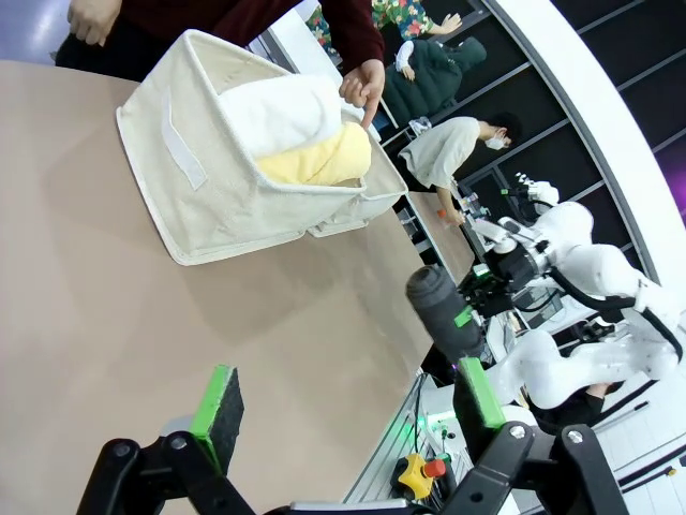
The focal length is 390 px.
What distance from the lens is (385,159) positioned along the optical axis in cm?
84.2

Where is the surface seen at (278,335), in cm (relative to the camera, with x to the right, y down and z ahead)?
(-7.7, 8.5, 45.4)

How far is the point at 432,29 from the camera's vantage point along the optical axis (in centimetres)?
165.2

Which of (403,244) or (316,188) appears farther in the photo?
(403,244)

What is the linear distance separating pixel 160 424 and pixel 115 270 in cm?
13.8

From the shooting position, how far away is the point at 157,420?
0.271 metres

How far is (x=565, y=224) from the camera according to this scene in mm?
653

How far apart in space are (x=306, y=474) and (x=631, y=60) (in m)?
4.482

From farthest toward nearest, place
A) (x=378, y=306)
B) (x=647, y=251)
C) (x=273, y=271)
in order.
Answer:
1. (x=647, y=251)
2. (x=378, y=306)
3. (x=273, y=271)

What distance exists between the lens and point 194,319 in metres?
0.360

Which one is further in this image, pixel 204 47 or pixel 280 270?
pixel 280 270

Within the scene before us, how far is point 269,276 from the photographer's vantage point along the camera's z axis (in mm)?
498

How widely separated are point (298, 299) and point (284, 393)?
147 millimetres

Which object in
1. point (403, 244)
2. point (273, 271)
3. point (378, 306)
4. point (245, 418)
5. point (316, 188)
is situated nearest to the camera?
point (245, 418)

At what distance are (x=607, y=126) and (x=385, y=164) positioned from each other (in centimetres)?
362.7

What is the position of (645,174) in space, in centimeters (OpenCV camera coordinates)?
(307.2, -90.3, 301.6)

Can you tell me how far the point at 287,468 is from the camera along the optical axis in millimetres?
357

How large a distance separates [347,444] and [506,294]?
383 mm

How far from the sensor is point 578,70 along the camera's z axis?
122.64 inches

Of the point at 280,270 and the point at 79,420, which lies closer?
the point at 79,420

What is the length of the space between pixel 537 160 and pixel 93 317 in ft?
13.752

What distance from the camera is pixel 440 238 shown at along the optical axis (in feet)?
6.763

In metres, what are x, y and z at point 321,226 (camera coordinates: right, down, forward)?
(-0.036, -0.061, 0.650)
